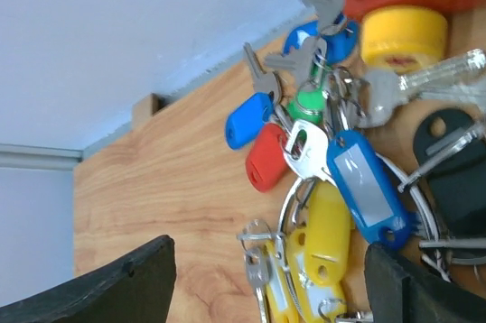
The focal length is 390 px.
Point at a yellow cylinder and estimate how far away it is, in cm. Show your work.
Pixel: (403, 36)
Edge pixels: (359, 39), (447, 39)
Size in pixels = 447 - 359 = 88 px
Physical size ≈ 2.7 cm
Distance = focal length × physical size / size in pixels = 390 × 2.7 / 88 = 12.0 cm
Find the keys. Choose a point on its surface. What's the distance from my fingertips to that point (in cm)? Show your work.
Where the fingertips would meet: at (269, 245), depth ≈ 14.9 cm
Keys: at (362, 195), depth ≈ 14.3 cm
Ahead = object depth - fingertip depth = 14.3 - 14.9 = -0.6 cm
Right of the fingertips ≈ 3.4 cm
Down from the fingertips ≈ -1.9 cm
Total distance = √(ahead² + right² + down²) = √((-0.6)² + 3.4² + (-1.9)²) = 3.9 cm
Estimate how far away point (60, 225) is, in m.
0.616
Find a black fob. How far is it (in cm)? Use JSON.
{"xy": [466, 181], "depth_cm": 12.1}
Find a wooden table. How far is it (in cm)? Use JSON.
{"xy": [177, 191], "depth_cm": 29.5}
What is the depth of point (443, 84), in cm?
12.9
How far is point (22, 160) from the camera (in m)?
0.572
